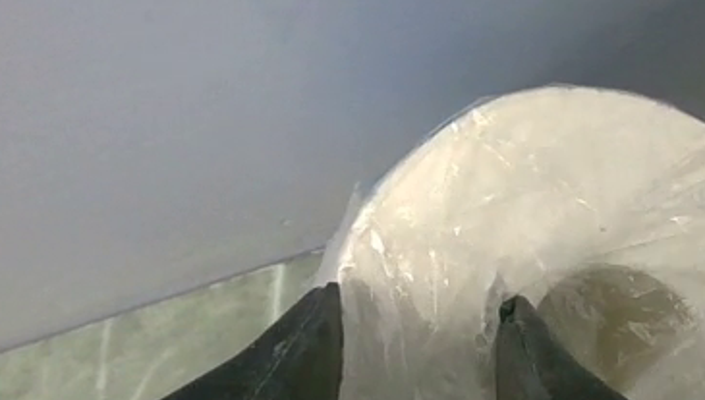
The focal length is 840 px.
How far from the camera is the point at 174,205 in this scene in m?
0.270

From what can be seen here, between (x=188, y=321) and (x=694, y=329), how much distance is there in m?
0.217

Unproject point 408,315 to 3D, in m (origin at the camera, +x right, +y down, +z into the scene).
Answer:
(0.010, 0.021, 0.150)

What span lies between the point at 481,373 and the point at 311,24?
0.330 feet

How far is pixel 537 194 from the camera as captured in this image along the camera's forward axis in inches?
6.00

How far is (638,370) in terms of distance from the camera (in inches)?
5.81

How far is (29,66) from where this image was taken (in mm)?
198

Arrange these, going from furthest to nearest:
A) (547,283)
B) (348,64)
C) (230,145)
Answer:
(230,145) > (348,64) > (547,283)

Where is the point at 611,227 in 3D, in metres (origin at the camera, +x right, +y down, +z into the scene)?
(0.047, 0.005, 0.149)

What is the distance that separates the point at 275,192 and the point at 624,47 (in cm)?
11.9

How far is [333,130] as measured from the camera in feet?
0.826

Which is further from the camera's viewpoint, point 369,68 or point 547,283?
point 369,68

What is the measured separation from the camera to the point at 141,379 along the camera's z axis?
0.319 metres

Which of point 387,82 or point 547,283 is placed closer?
point 547,283

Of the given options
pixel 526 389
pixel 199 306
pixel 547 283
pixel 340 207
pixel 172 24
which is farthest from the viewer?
pixel 199 306

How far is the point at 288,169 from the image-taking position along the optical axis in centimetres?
26.6

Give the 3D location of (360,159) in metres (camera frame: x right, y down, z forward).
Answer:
(0.003, -0.013, 0.270)

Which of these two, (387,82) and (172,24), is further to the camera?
(387,82)

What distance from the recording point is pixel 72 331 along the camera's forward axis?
332 mm

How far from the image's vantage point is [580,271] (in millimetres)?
151

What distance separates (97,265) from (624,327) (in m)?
0.197

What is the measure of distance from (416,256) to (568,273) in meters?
0.028

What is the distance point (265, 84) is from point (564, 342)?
0.110 metres
